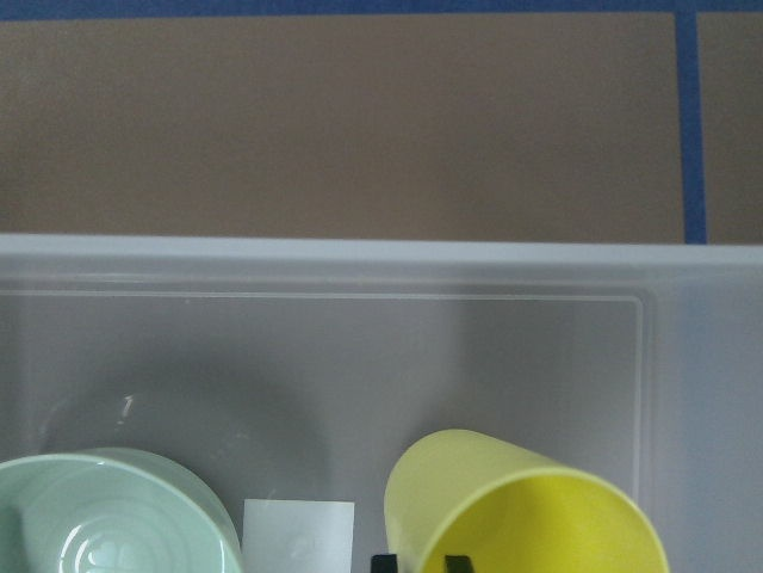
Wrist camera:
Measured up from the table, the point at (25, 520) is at zero centimetres.
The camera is twenty-three centimetres above the table.
